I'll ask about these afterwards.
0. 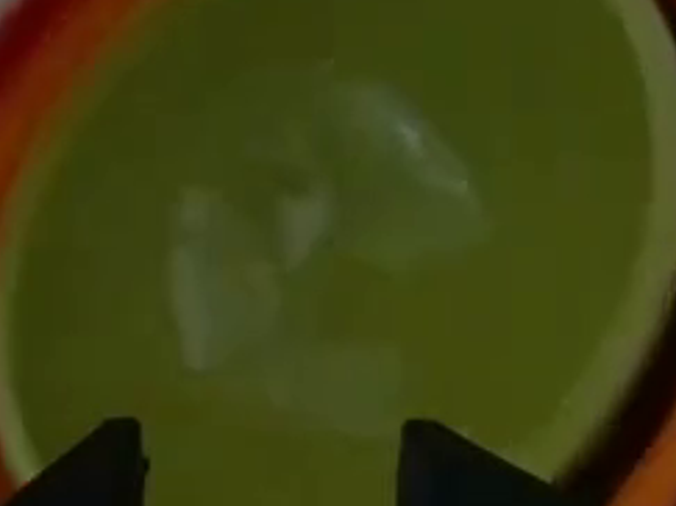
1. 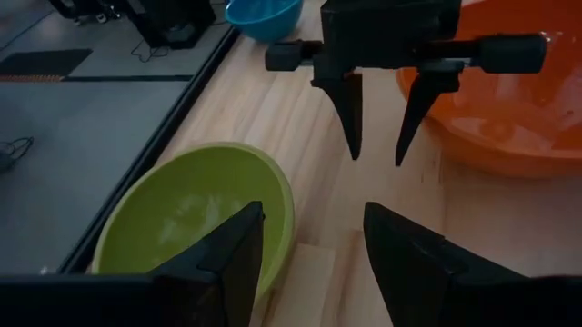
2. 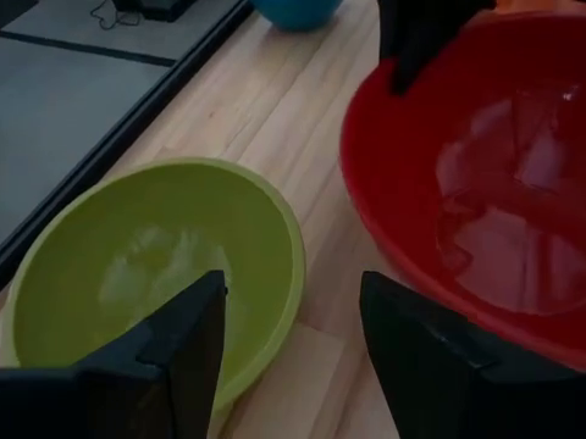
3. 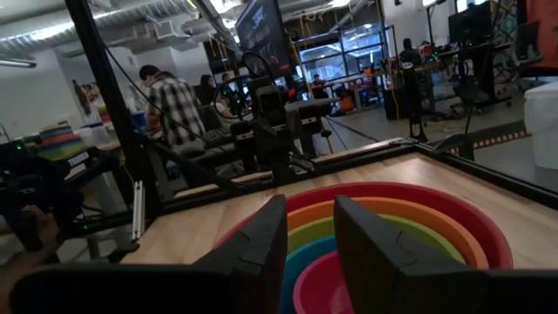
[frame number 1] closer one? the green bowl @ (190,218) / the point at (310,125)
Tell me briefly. It looks like the green bowl @ (190,218) is nearer.
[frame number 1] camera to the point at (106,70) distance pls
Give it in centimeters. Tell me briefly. Approximately 262.9cm.
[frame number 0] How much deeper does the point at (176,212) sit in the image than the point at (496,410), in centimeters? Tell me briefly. Close to 4.8cm.
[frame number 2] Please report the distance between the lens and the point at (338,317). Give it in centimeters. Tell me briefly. It's about 29.5cm away.
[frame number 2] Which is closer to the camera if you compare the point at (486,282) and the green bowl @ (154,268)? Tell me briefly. The point at (486,282) is in front.
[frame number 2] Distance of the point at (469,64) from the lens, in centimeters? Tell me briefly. Roughly 30.9cm.
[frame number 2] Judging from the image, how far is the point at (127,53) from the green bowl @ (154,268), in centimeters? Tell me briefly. Approximately 232.5cm.
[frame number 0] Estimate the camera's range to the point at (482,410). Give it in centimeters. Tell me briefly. Roughly 22.5cm from the viewpoint.
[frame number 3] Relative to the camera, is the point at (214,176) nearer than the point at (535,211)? No
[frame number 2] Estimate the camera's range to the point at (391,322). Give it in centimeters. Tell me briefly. Roughly 8.9cm.
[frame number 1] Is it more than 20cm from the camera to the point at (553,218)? Yes
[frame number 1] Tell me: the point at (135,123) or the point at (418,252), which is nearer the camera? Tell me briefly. The point at (418,252), I think.
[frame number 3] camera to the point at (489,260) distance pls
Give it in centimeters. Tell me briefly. Roughly 20.4cm.
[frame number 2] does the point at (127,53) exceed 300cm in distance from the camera No
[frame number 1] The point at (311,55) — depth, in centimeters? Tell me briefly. About 23.0cm.
